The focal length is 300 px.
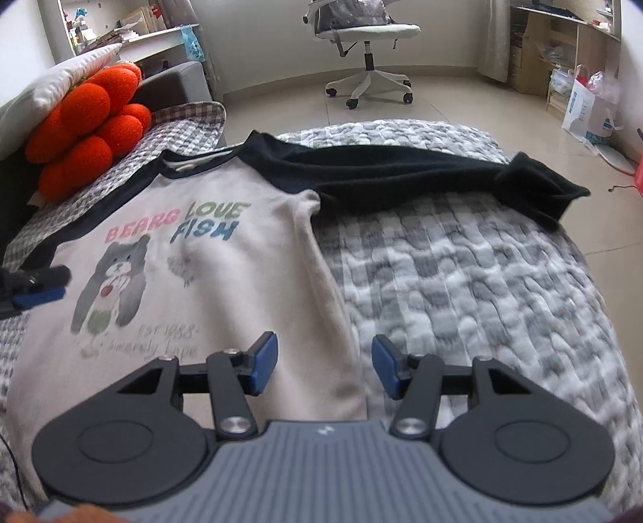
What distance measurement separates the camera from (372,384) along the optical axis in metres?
0.15

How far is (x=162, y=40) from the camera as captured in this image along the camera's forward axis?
1.05 metres

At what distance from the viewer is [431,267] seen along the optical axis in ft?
0.65

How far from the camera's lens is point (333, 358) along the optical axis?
160 mm

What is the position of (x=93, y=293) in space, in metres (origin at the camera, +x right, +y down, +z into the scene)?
(-0.227, 0.025, 0.233)

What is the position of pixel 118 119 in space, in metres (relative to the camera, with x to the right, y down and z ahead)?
(-0.480, -0.350, 0.516)

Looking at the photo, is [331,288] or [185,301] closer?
[331,288]

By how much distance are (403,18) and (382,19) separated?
580 mm

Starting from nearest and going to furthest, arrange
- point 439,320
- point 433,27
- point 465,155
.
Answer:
point 439,320 → point 465,155 → point 433,27

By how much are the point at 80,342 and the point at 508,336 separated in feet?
1.09

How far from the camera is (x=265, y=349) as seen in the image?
115 mm

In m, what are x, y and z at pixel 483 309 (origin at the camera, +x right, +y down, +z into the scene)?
(0.102, 0.026, 0.170)

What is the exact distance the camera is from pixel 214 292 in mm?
206

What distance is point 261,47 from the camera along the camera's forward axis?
5.412 ft

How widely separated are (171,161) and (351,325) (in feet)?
1.20

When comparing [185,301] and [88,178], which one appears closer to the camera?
[185,301]

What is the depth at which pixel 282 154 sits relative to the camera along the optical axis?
326mm

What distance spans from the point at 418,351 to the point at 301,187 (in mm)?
178

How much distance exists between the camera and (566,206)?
21.0cm

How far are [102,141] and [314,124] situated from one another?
1067 mm

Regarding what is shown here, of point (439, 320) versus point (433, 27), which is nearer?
point (439, 320)

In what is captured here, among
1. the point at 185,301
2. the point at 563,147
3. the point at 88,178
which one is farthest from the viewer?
the point at 563,147

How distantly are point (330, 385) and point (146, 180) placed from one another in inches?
14.79
